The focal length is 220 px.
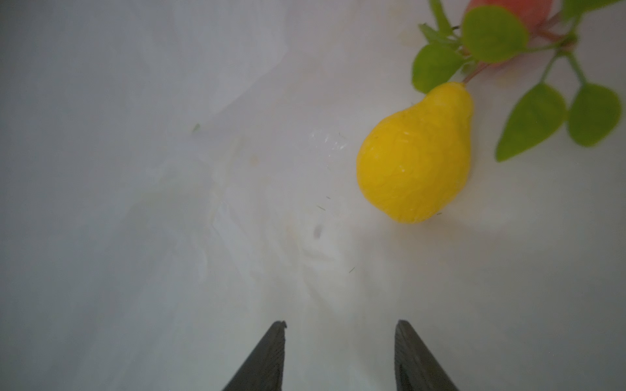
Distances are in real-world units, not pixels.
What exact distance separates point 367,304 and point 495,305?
0.219 ft

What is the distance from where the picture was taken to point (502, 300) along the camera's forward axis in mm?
105

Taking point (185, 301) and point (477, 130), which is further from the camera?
point (185, 301)

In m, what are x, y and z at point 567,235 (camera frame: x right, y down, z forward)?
(0.108, 0.015, 0.095)

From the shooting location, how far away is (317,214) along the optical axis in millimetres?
185

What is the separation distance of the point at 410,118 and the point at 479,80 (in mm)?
56

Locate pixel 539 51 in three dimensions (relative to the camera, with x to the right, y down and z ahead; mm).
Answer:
(110, -70, 110)

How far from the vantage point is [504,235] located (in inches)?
4.31

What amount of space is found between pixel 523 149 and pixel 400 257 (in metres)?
0.082

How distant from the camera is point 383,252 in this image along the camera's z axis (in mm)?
142

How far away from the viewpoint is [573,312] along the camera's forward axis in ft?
0.292

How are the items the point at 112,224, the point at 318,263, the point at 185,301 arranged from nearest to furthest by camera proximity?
the point at 318,263 → the point at 185,301 → the point at 112,224

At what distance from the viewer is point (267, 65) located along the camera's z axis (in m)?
0.290

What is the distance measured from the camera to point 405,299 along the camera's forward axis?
0.421 ft

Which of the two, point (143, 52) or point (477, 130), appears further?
point (143, 52)

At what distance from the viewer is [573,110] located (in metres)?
0.101

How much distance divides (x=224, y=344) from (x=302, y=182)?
0.553 ft

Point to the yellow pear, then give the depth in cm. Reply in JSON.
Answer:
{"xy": [414, 158], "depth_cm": 10.7}
